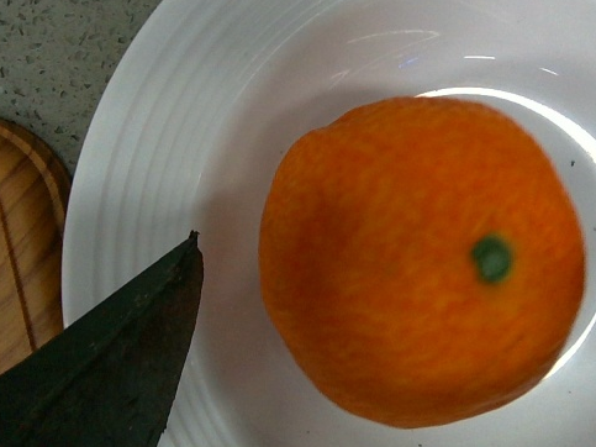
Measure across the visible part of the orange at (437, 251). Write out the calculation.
Physical size ≈ 6.4 cm
Opposite edges: (278, 331), (563, 189)
Apparent size = sqrt((563 - 278)^2 + (331 - 189)^2) = 318 px
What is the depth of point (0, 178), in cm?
14.0
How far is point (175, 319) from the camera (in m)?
0.087
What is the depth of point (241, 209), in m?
0.133
